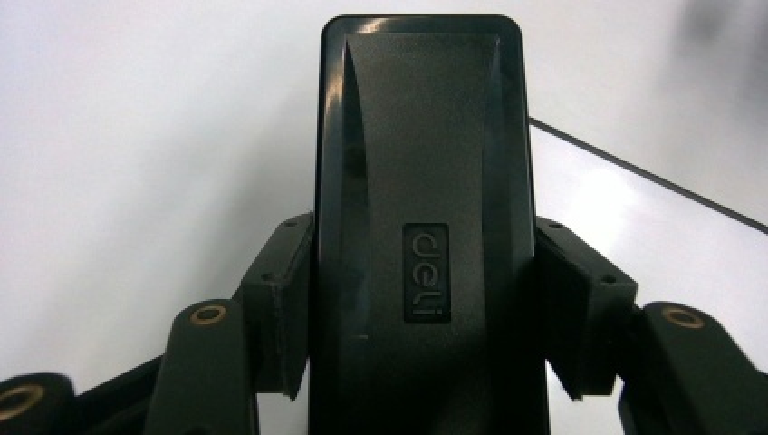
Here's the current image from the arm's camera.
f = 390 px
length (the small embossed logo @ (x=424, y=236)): 1.9 cm
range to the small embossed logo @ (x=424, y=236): 7.9 cm
